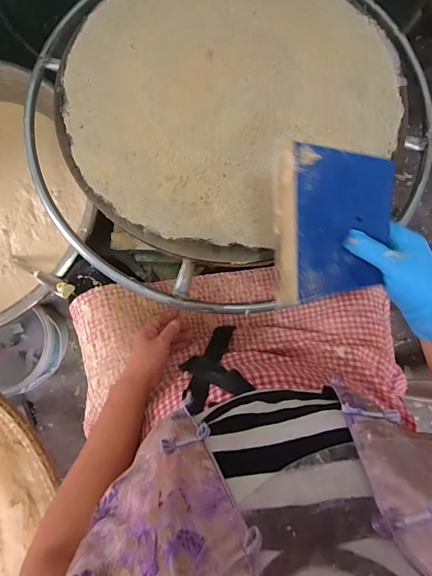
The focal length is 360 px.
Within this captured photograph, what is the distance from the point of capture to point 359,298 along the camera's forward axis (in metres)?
0.617

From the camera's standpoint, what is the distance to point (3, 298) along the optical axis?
0.759 meters

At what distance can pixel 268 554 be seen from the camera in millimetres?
232

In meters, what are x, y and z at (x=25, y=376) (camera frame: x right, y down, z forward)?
(-0.487, 0.216, 0.938)

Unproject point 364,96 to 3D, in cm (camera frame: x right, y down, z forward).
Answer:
(24.8, -32.4, 57.0)

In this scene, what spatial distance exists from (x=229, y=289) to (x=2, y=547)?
1.754 feet

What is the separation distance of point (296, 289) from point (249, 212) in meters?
0.159

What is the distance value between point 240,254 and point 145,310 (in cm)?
21.4

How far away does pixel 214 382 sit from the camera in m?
0.474

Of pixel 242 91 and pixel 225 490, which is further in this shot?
pixel 242 91

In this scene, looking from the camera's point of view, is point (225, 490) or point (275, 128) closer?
point (225, 490)

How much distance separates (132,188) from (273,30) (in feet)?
1.259

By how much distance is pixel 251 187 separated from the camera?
544 millimetres

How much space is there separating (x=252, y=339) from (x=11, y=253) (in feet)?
1.841

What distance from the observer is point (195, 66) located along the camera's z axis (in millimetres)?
566

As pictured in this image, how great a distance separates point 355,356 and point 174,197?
36.1cm

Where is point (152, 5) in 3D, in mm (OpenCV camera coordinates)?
(-114, -506, 568)

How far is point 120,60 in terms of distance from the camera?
0.559 meters

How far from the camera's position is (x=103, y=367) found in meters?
0.581

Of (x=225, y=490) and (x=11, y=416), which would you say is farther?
(x=11, y=416)

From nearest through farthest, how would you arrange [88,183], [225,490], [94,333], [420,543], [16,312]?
[420,543]
[225,490]
[88,183]
[94,333]
[16,312]

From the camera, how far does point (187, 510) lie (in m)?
0.255

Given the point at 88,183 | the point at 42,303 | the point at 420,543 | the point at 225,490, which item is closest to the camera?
the point at 420,543
